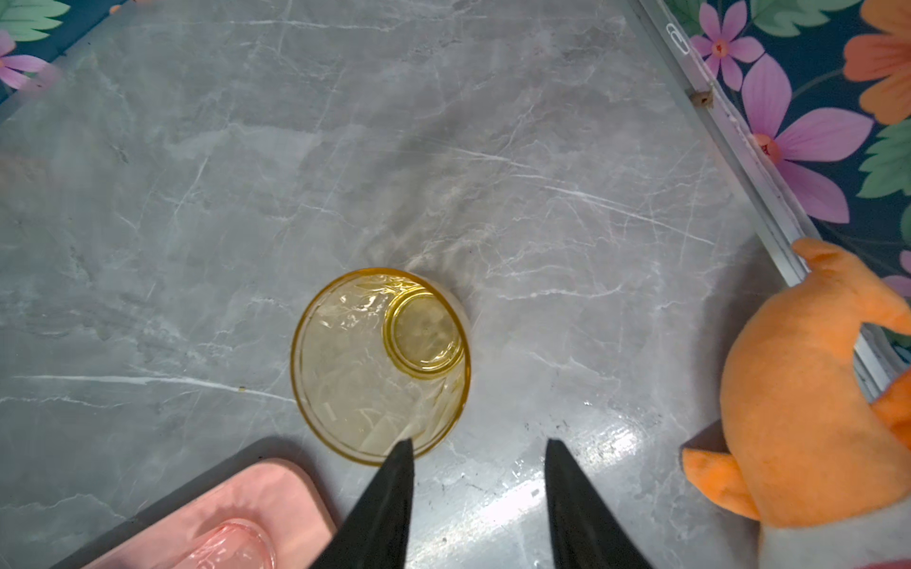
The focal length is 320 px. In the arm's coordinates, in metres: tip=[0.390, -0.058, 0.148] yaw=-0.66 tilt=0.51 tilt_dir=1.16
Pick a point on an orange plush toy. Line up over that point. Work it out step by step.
Orange plush toy: pixel (809, 394)
Going straight down, the gripper lands at: (498, 354)
Offset right in the image ≈ 0.160 m
Offset up in the image ≈ -0.006 m
Image right, in the arm's axes = (cos(yaw), sin(yaw)) = (cos(-0.66), sin(-0.66)) = (0.790, -0.613)
Image up, in the arm's axes = (-sin(yaw), cos(yaw)) = (0.613, 0.790)
Move = offset right × image right + offset up × image up = 0.160 × (0.790, -0.613) + (-0.006) × (0.613, 0.790) = (0.123, -0.103) m
Goal = tip + move = (0.390, -0.058) + (0.123, -0.103) = (0.513, -0.161) m
Length of the move = √(0.123² + (-0.103)²) = 0.160 m
Already lined up (within 0.02 m)? 0.160 ≥ 0.02, so no
